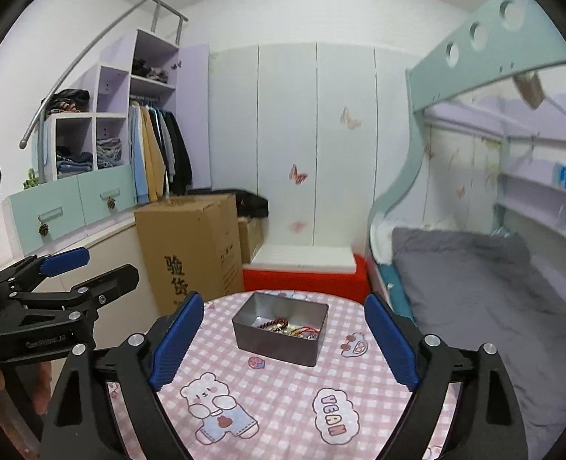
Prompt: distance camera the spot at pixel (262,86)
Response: 130.4 cm.

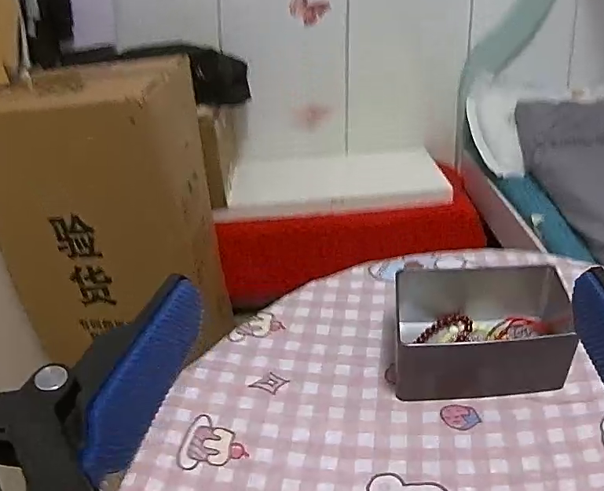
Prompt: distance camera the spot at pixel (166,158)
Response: 85.7 cm.

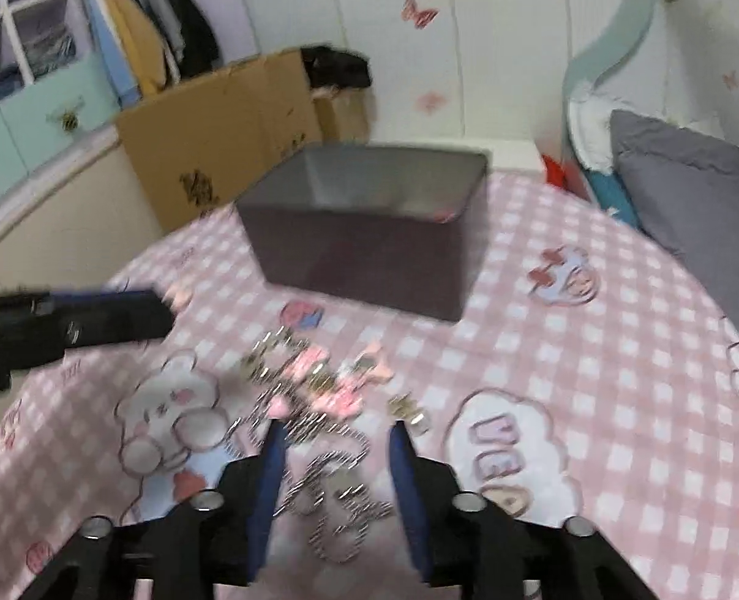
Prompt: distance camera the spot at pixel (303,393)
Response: 18.8 cm.

